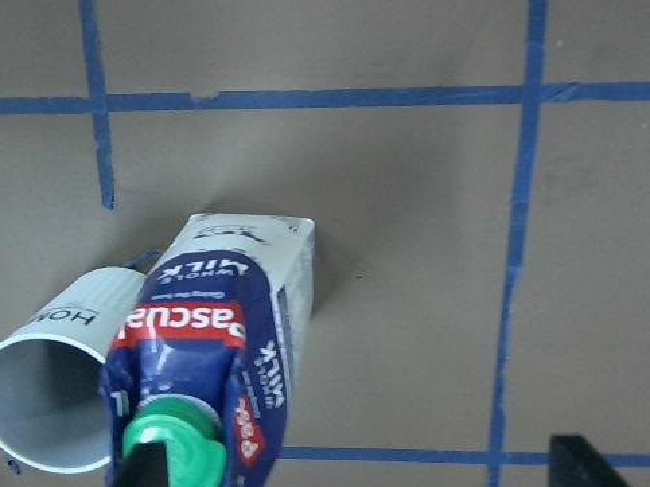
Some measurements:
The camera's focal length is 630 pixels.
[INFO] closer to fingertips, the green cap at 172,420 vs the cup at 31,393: The green cap.
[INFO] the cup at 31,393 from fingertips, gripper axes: Left 17.0 cm / down 5.9 cm / forward 19.0 cm.
